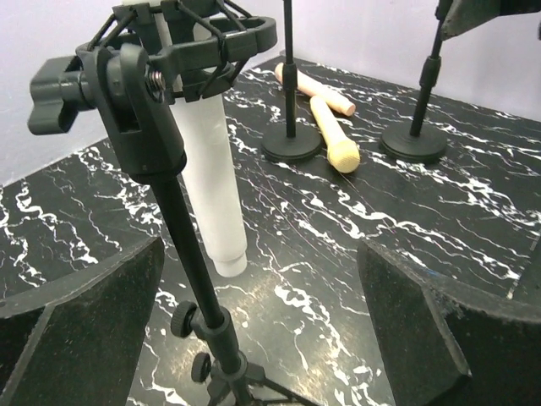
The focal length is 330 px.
Prompt: teleop check: sideways distance from claw to the stand at 301,144?
Response: right 6.5 centimetres

Prompt: teleop check: sideways distance from claw to the white microphone at 209,178?
Response: left 3.2 centimetres

Prompt: teleop check: sideways distance from claw to the yellow microphone at 342,150?
Response: right 12.1 centimetres

Prompt: What's the approach-axis offset to the yellow microphone at 342,150 from the fingertips?
Response: about 31.0 centimetres

Prompt: what depth is the white microphone at 209,178 at
Response: about 20.0 centimetres

Prompt: Say the depth of the stand at 301,144.
Response: about 57.4 centimetres

